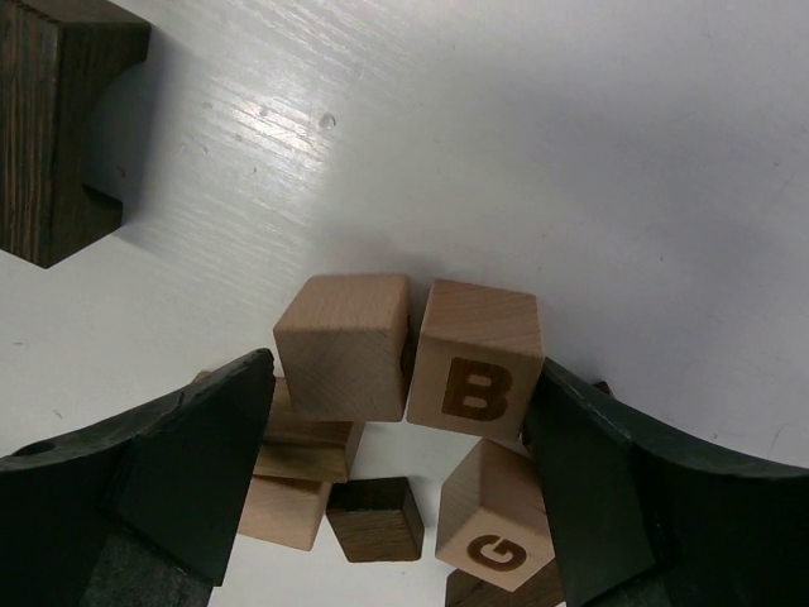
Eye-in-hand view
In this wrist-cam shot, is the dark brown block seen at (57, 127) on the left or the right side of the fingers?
Left

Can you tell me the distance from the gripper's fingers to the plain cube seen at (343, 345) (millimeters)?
Roughly 31mm

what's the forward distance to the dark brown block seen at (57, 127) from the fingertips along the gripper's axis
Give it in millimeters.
Roughly 13mm

